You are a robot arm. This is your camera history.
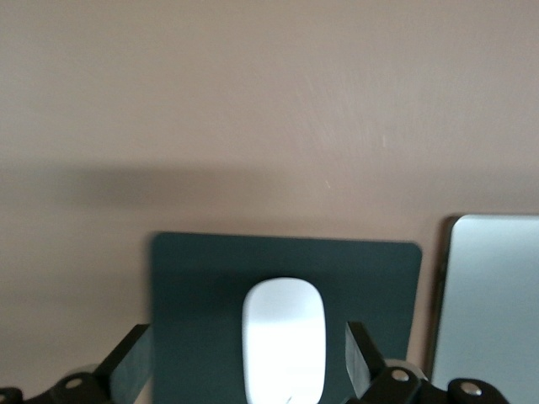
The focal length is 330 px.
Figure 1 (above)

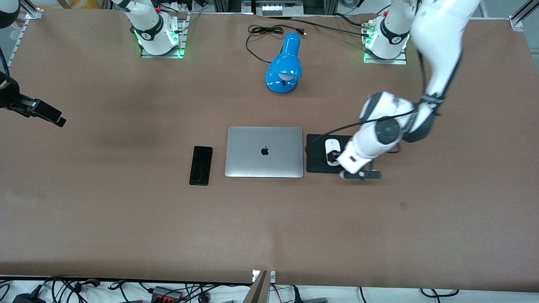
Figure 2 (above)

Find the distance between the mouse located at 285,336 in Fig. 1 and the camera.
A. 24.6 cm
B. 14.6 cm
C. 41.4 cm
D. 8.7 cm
A
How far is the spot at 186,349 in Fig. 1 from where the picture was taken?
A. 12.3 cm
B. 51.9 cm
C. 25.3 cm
C
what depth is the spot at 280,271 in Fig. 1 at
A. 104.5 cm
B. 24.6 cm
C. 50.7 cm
B
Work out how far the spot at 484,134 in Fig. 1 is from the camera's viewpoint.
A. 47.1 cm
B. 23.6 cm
B
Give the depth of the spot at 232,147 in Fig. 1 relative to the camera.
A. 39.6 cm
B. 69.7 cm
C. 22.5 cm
C
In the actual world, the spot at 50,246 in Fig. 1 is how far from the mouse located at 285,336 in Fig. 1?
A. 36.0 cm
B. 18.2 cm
B
